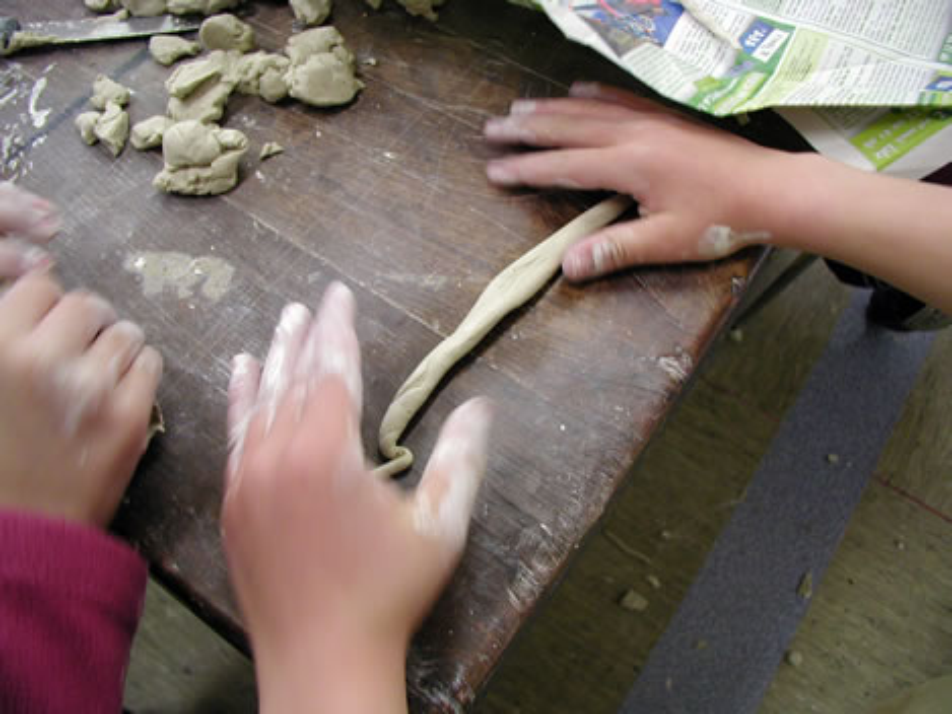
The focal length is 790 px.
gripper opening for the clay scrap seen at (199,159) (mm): 53
